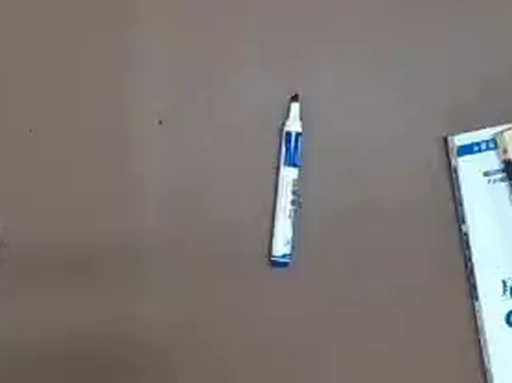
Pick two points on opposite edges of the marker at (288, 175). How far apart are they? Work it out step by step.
Physical size ≈ 13.8 cm
Edge pixels: (280, 266), (297, 94)
Apparent size = sqrt((297 - 280)^2 + (266 - 94)^2) = 173 px
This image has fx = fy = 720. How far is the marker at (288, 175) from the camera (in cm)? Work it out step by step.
Distance from the camera = focal length * physical size / apparent size = 720 * 13.8 / 173 = 57.4 cm
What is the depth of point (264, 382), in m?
0.592
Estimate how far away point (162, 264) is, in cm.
57.9
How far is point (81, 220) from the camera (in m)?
0.574
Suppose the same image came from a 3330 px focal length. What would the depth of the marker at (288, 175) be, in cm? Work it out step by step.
Distance from the camera = focal length * physical size / apparent size = 3330 * 13.8 / 173 = 265.6 cm
